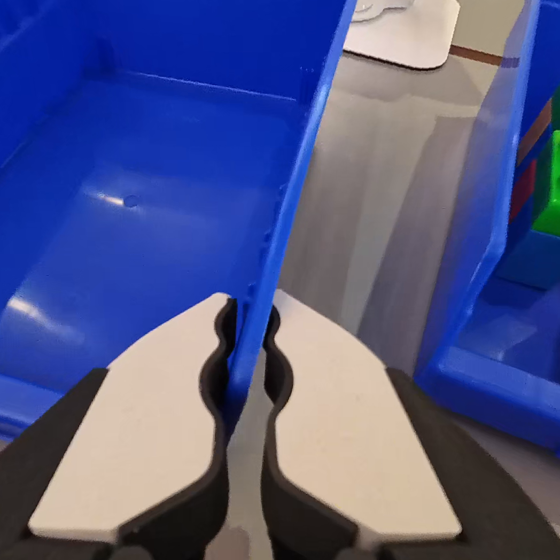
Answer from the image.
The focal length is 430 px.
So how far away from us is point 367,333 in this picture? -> approximately 23.5 cm
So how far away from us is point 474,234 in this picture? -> approximately 17.6 cm
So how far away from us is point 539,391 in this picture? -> approximately 17.1 cm
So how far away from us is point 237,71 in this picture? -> approximately 33.0 cm
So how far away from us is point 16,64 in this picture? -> approximately 27.3 cm
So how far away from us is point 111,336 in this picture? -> approximately 20.8 cm
